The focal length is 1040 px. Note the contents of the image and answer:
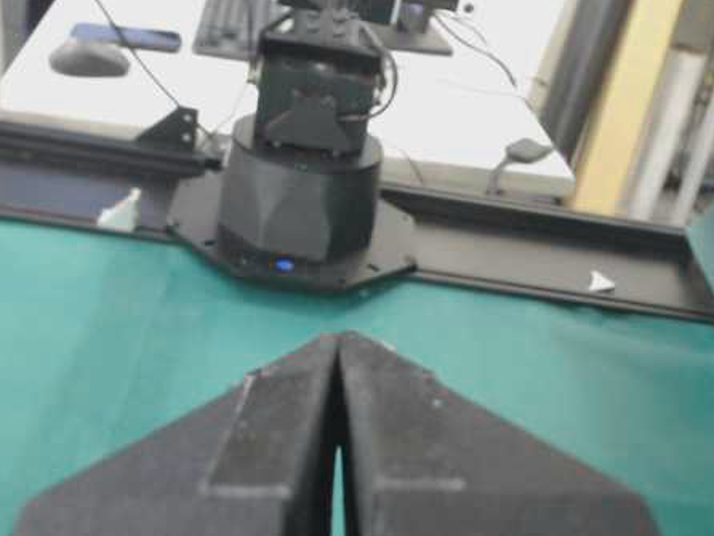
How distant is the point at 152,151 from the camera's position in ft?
2.832

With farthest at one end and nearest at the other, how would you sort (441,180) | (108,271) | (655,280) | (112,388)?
(441,180)
(655,280)
(108,271)
(112,388)

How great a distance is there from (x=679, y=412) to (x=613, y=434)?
0.065m

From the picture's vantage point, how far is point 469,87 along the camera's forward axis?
53.40 inches

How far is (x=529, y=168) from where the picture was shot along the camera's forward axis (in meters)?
1.110

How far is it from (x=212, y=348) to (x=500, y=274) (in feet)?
0.886

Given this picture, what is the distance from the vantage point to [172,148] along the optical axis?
2.915 feet

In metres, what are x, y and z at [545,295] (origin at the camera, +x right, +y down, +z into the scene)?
(0.143, 0.021, 0.794)

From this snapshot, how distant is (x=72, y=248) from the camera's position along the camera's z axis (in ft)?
2.379

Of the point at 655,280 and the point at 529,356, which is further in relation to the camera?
the point at 655,280

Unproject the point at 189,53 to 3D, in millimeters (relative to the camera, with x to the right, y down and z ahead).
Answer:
(-198, -253, 1240)

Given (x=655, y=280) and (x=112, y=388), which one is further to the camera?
(x=655, y=280)

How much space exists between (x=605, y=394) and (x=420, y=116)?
591 mm

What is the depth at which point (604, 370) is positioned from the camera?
716mm

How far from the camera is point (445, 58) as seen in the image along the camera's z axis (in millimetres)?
1464

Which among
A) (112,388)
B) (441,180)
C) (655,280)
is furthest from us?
(441,180)

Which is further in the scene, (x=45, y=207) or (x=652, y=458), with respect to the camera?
(x=45, y=207)

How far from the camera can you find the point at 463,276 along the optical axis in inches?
31.24

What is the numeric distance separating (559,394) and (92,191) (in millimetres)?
396

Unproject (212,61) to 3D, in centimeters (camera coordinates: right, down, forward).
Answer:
(-17.0, -24.2, 123.1)

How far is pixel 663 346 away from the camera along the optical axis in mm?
764

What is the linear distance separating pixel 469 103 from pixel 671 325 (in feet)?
1.845

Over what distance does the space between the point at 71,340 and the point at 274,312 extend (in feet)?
0.455
